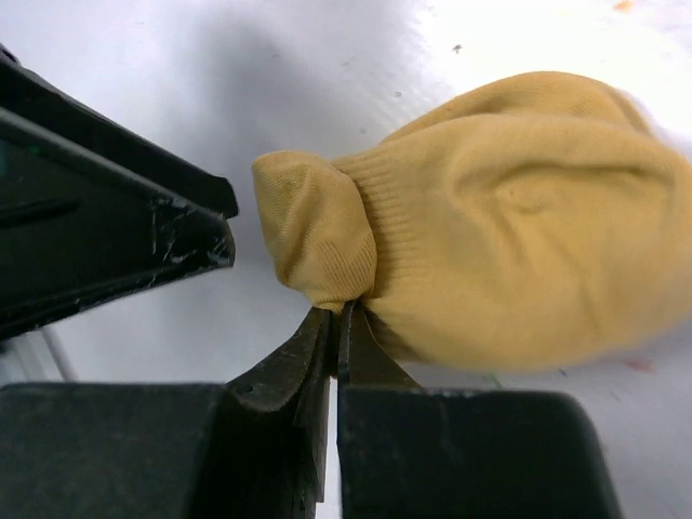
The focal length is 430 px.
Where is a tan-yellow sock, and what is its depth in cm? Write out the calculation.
Pixel: (510, 233)
Opposite edges: (446, 104), (530, 369)
Span in the image = √((530 − 446)² + (369 − 104)²) = 278 px
True span ≈ 7.8 cm
Depth = focal length × true span ÷ span in the image = 430 × 7.8 ÷ 278 = 12.1 cm
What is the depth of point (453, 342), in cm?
12.1
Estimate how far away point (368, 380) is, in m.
0.08
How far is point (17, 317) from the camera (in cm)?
9.0
